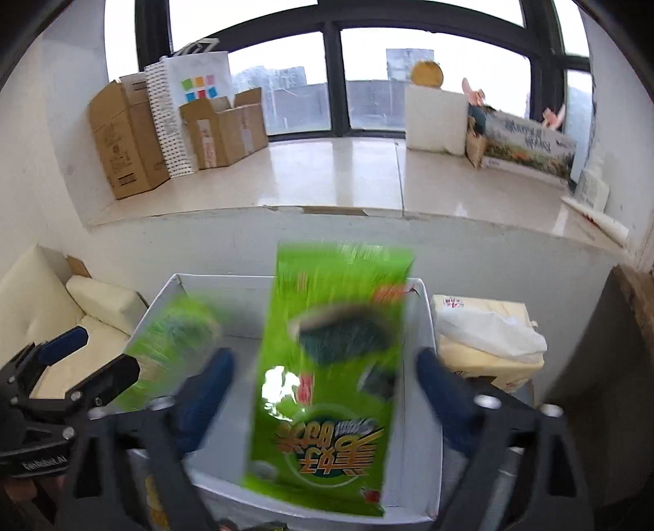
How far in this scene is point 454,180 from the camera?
394 mm

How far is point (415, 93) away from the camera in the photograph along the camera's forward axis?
1.480 feet

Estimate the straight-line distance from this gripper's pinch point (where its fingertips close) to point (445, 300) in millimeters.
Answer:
154

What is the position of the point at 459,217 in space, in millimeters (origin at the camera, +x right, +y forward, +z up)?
(184, 293, 88)

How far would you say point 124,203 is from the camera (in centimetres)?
56.9

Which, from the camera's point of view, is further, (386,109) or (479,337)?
(386,109)

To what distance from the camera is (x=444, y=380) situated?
0.086 meters

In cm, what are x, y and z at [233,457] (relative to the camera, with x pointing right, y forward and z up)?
(-9.6, 21.3, -18.9)

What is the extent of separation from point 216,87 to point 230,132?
0.862 feet

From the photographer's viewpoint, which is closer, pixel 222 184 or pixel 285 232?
pixel 285 232

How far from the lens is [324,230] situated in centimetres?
35.5

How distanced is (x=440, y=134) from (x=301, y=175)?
0.382 m

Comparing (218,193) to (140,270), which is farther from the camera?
(140,270)

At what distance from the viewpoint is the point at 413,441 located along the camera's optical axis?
0.179m

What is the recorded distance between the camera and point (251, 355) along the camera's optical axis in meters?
0.305

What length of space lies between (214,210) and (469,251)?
40.2cm

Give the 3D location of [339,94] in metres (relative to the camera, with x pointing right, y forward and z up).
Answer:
(0.057, 0.640, 0.602)

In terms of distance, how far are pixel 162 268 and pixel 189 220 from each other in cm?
20.5

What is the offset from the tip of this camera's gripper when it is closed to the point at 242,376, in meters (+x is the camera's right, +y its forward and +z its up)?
(-0.099, 0.154, -0.079)

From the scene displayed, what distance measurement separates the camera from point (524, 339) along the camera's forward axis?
0.175 meters

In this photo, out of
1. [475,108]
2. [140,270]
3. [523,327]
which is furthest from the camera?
[140,270]

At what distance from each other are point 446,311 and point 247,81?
950mm

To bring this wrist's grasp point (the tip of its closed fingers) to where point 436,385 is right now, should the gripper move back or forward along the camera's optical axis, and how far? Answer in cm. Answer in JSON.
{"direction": "back", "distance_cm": 4.2}

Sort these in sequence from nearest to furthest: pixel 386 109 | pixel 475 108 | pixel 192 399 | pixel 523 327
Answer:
1. pixel 192 399
2. pixel 523 327
3. pixel 475 108
4. pixel 386 109

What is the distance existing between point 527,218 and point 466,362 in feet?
0.884

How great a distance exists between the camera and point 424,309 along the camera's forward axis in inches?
8.17

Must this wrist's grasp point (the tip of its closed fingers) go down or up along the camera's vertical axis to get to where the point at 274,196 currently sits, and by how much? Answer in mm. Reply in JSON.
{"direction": "up", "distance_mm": 175}
